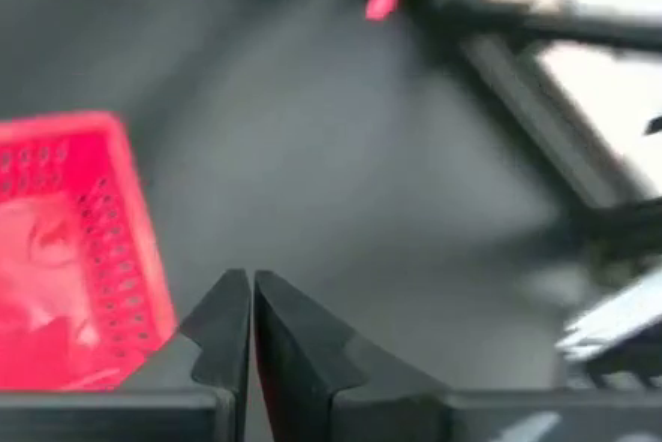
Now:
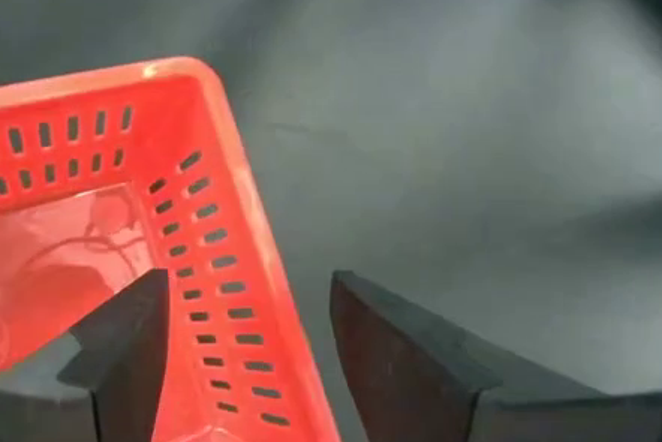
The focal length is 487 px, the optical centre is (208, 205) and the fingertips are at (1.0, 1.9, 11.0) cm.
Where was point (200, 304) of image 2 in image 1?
[112, 297]
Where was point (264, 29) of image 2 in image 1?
[178, 95]
